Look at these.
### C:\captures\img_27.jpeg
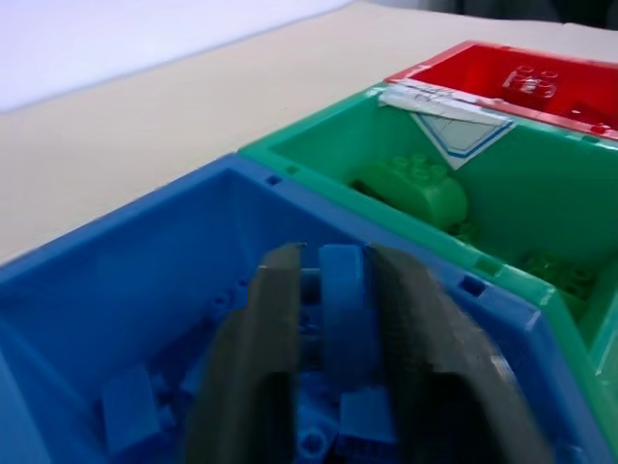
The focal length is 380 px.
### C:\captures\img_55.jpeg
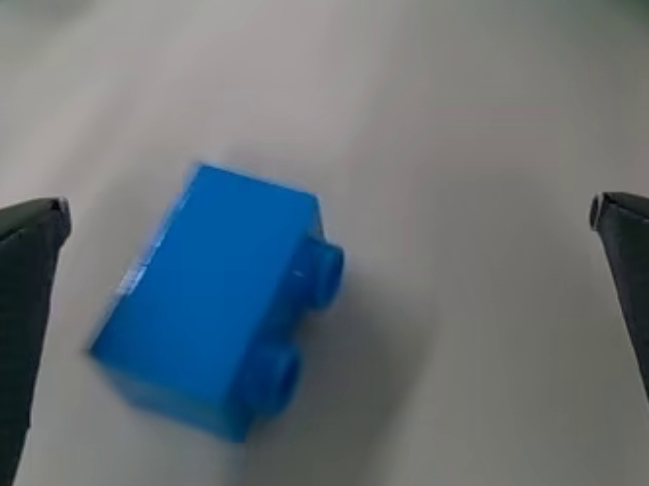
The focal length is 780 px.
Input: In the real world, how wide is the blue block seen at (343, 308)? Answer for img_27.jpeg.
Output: 12mm
